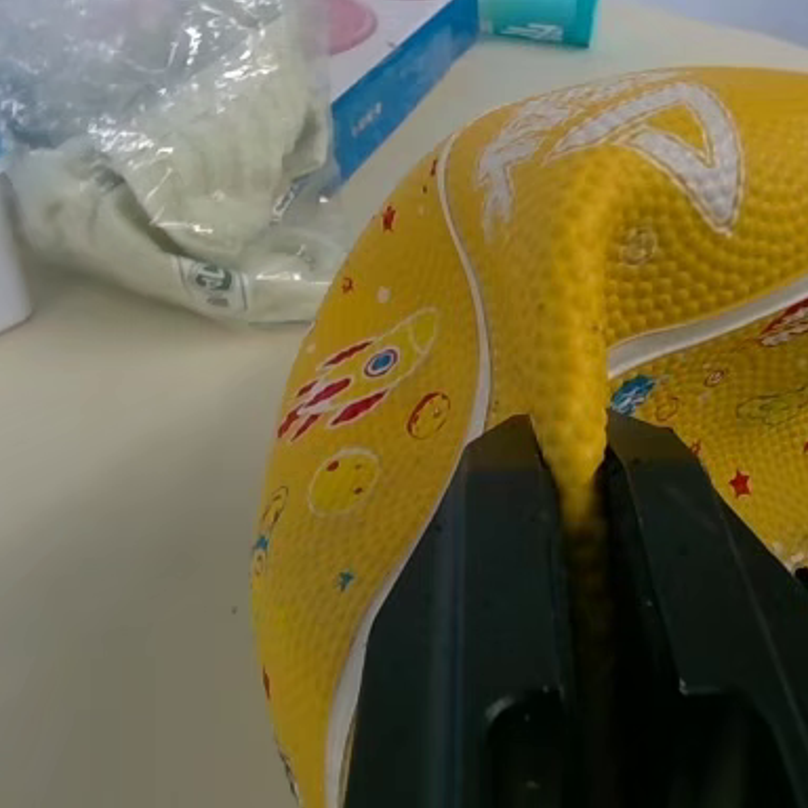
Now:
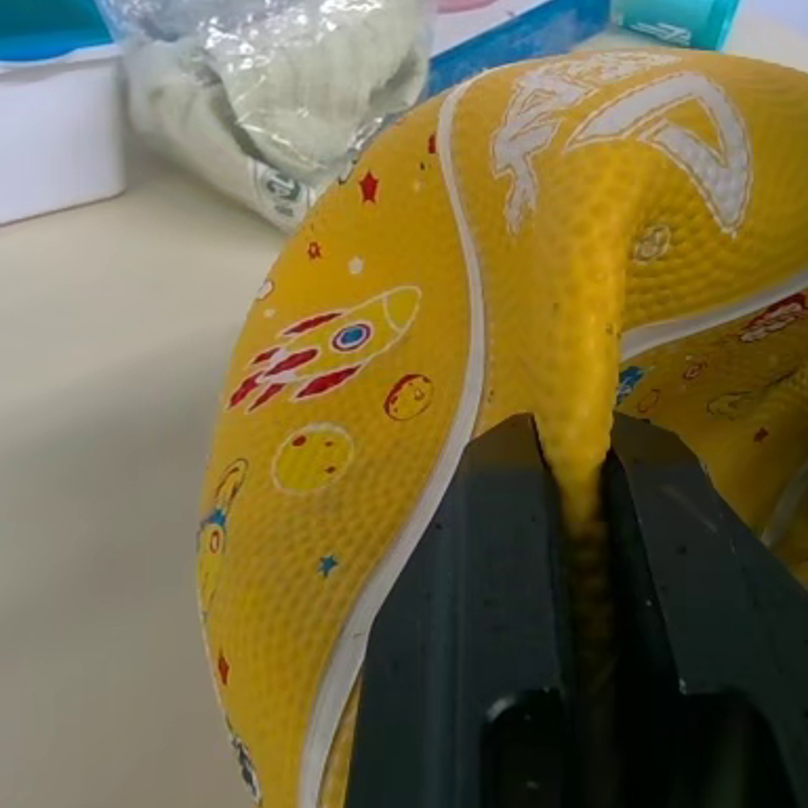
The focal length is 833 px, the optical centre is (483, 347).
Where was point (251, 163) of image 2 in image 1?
[174, 260]
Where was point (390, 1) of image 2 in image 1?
[282, 60]
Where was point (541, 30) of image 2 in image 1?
[423, 54]
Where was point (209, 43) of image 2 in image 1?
[105, 144]
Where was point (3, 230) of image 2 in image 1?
out of view
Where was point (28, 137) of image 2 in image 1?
out of view
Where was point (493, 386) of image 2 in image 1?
moved
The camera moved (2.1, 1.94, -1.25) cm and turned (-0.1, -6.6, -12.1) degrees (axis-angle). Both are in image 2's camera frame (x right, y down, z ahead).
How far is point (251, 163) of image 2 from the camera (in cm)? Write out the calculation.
Match in image 1: (174, 260)
Lens distortion: small
Without the rotation = (174, 260) rotated by (0.1, 6.6, 12.1) degrees = (302, 211)
Parallax in x = 302 - 251 = 51 px
Pixels from centre = 302 - 483 = -181 px
Depth = (focal length · move right - pixels from centre · move ahead) / parallax = (833 · 2.1 - (-181) · (-1.25)) / 51 = (1749.3 - 226.25) / 51 = 1523.05 / 51 = 29.9 cm
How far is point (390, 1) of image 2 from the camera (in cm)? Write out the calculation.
Match in image 1: (282, 60)
Lens distortion: small
Without the rotation = (282, 60) rotated by (0.1, 6.6, 12.1) degrees = (444, 38)
Parallax in x = 444 - 390 = 54 px
Pixels from centre = 444 - 483 = -39 px
Depth = (focal length · move right - pixels from centre · move ahead) / parallax = (833 · 2.1 - (-39) · (-1.25)) / 54 = (1749.3 - 48.75) / 54 = 1700.55 / 54 = 31.5 cm
